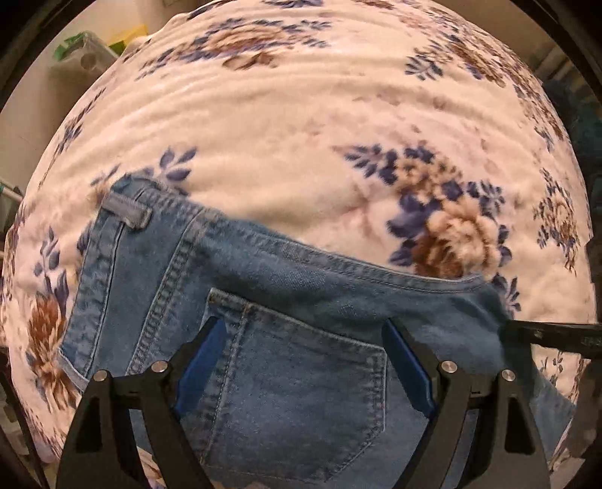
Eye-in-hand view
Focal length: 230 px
What's the camera depth reading for point column 336, row 208? Give it in cm. Digits only. Answer: 16.0
Does this frame include the jeans? Answer: Yes
Who's farther from the camera here, point column 451, row 380 or the flowered blanket at column 301, row 124? Answer: flowered blanket at column 301, row 124
